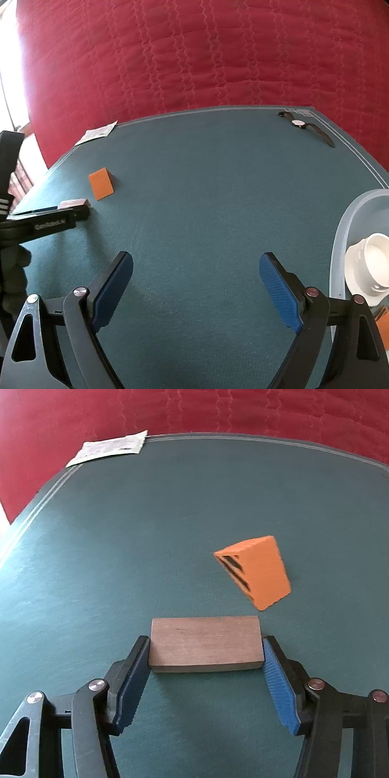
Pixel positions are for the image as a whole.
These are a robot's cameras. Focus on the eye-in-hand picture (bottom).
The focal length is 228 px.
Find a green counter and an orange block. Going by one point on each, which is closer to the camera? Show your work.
Green counter: pixel (79, 561), depth ≈ 17.3 cm
Orange block: pixel (257, 572), depth ≈ 14.1 cm
Comparison: 14.1 < 17.3
Closer to the camera: orange block
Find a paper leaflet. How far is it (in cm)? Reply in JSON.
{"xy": [111, 445], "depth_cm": 34.3}
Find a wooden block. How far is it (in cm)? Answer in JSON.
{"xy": [205, 644], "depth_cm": 11.3}
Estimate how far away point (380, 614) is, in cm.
13.7
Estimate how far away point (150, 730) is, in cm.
9.8
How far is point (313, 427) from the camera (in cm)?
36.3
